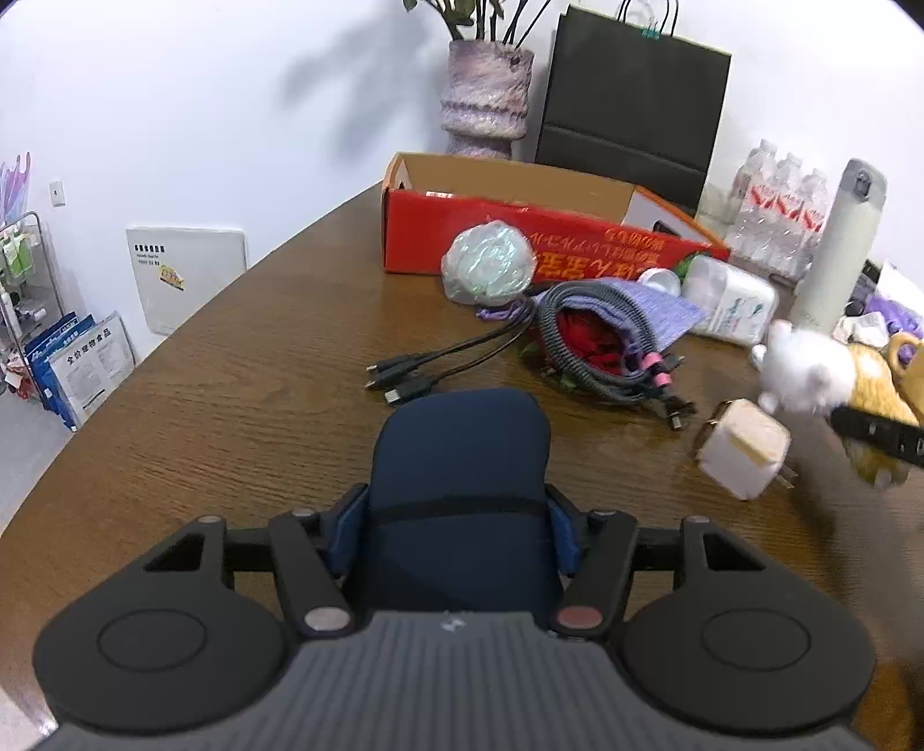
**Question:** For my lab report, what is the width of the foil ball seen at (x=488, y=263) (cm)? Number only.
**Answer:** 6.6

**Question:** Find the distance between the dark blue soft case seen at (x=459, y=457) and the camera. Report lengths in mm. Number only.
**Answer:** 125

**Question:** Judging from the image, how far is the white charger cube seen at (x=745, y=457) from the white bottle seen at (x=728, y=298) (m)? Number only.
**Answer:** 0.178

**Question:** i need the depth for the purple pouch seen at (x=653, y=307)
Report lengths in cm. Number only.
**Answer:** 28.2

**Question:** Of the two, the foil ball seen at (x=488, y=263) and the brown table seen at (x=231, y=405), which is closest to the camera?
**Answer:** brown table

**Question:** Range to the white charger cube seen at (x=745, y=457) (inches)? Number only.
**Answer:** 7.2

